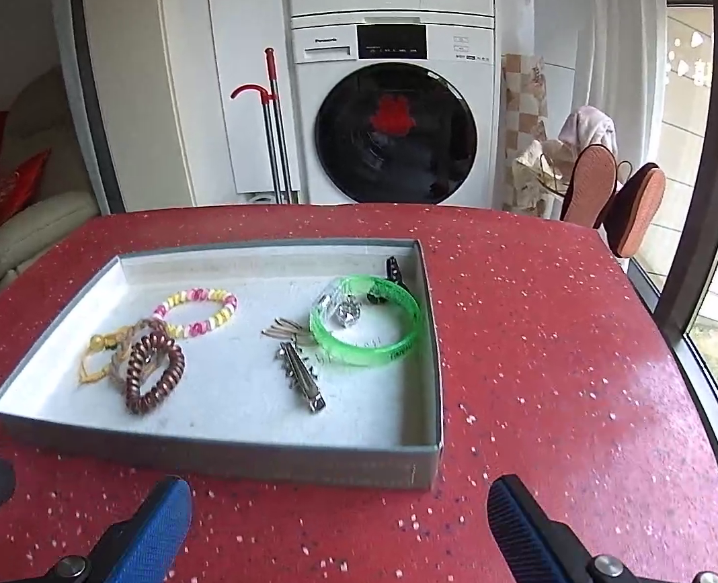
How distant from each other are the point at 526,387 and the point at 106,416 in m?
0.28

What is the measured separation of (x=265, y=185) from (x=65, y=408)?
125.2 centimetres

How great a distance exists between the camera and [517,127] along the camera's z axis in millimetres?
1187

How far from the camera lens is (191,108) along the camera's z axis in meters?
1.05

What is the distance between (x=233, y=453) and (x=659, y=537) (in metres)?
0.23

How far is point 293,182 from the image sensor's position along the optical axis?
134.9cm

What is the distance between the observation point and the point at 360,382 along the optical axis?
0.25 metres

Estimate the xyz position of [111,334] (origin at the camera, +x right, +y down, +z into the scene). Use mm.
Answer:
(-195, 27, 286)

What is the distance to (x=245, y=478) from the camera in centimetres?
19.3

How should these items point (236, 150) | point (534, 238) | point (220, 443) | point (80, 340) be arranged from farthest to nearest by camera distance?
point (236, 150)
point (534, 238)
point (80, 340)
point (220, 443)

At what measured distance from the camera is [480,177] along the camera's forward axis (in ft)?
4.08

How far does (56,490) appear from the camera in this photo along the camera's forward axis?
17.8 centimetres

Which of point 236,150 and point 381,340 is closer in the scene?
point 381,340

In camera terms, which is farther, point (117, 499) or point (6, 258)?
point (6, 258)

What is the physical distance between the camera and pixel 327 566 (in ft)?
0.50

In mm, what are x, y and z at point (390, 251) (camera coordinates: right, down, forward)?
(27, -34, 347)

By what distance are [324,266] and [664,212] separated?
139.6cm

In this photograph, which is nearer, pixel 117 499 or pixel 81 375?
pixel 117 499

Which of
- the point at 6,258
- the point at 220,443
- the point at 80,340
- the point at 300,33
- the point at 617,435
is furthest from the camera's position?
the point at 300,33

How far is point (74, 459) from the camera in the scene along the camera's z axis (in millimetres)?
199

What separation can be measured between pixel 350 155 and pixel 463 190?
0.37 metres

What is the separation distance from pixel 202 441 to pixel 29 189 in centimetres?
158.5

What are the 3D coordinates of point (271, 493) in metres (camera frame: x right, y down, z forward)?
(-0.044, 0.100, 0.186)
